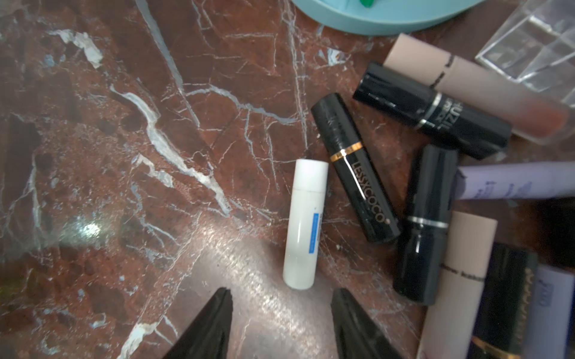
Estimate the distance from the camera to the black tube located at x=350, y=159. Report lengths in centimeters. ~10.7cm
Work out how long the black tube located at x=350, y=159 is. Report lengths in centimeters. ~7.9cm
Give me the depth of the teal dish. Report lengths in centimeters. ~11.7cm
